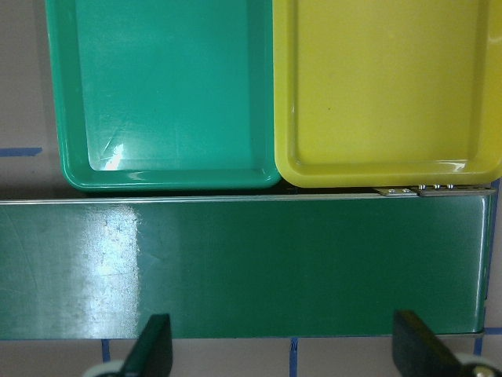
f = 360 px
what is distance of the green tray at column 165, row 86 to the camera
16.4 inches

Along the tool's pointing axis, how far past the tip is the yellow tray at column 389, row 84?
10.7 inches

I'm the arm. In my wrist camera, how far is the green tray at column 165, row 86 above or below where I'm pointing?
Up by 5.7 inches

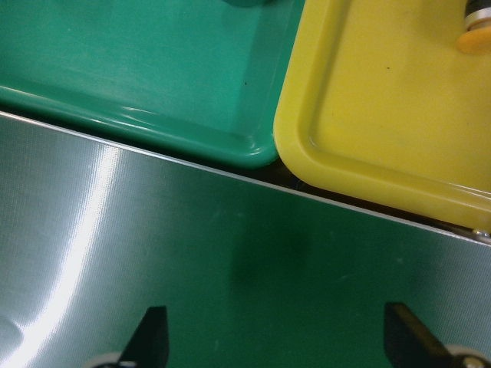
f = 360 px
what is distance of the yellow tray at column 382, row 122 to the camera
9.3 inches

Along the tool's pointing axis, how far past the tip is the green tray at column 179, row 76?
3.7 inches

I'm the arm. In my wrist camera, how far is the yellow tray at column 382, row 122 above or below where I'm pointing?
Up by 3.5 inches

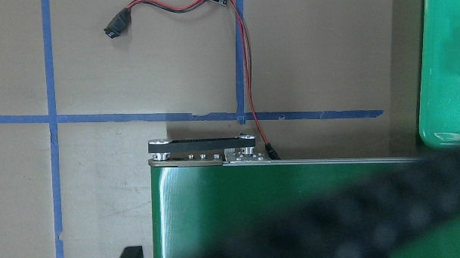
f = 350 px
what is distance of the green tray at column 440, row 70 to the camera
17.8 inches

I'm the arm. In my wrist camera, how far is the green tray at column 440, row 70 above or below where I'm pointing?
Up by 3.8 inches

